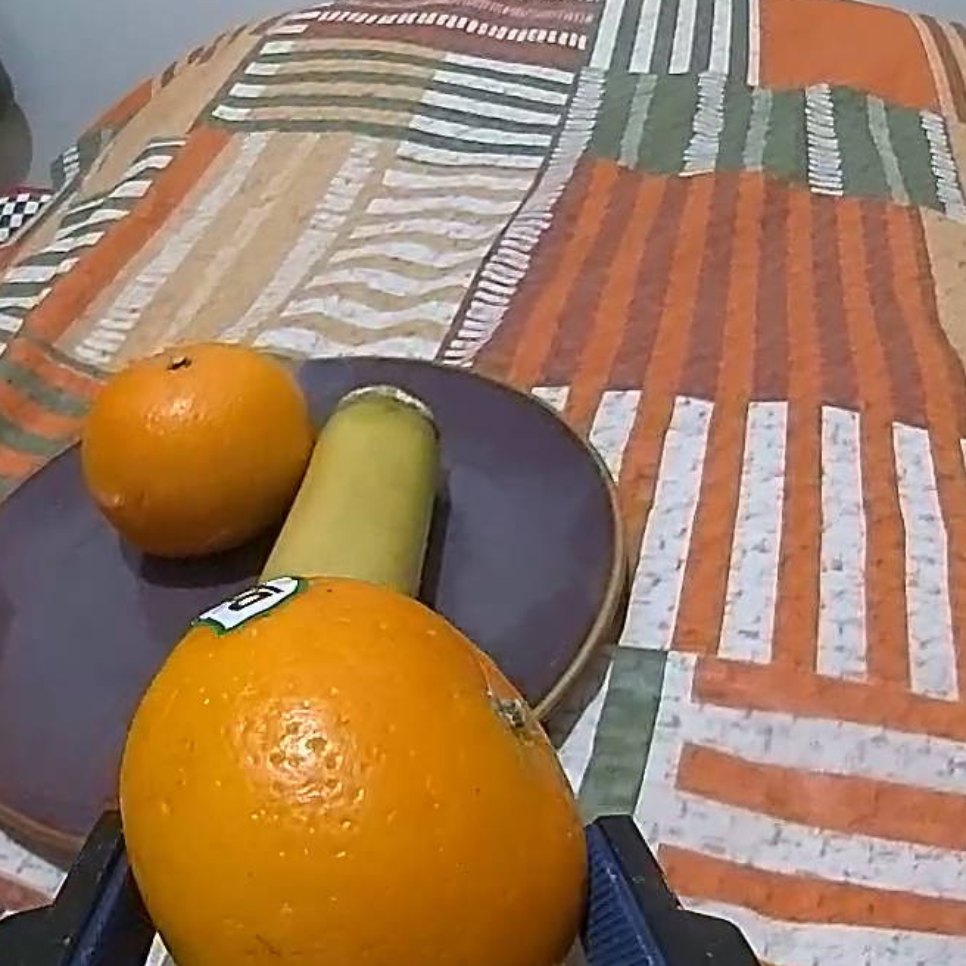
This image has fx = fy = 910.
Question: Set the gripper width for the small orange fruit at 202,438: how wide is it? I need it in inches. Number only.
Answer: 2.5

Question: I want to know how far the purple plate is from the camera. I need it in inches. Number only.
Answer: 9.6

